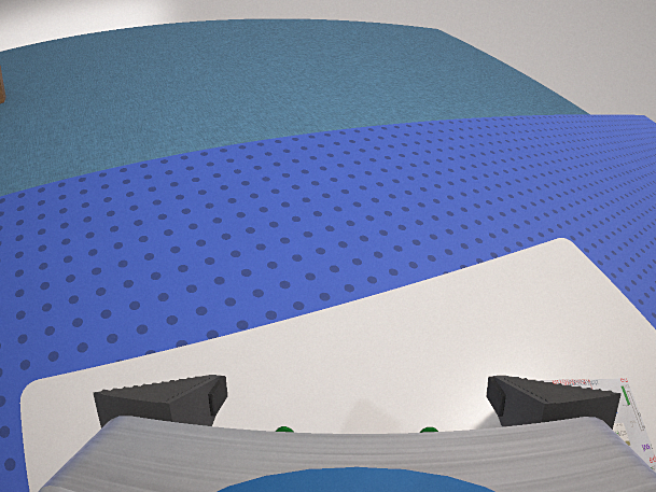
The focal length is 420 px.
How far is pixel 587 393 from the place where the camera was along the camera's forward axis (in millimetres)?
95

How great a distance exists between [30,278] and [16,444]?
13.0cm

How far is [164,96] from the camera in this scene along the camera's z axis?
7.917ft

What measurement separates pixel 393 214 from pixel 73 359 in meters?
0.29

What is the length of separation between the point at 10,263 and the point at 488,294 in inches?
15.20

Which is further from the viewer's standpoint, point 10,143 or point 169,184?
point 10,143

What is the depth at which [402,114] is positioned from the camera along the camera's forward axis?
271.8 centimetres

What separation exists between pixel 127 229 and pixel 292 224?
13.8 centimetres

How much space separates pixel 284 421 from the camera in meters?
0.23

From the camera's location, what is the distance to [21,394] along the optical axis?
200 mm

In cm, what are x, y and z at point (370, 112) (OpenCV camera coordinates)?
(26.7, -86.7, 264.8)

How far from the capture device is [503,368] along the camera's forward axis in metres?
0.27

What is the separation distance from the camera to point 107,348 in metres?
0.24

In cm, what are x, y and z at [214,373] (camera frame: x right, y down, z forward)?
(-6.8, 7.6, 24.0)

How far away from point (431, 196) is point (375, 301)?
0.17 m

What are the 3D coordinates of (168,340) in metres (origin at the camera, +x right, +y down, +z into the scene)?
(-0.102, 0.060, 0.252)

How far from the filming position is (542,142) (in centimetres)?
60.7

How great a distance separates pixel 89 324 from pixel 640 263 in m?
0.55

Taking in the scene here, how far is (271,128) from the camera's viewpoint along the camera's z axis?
7.444 ft
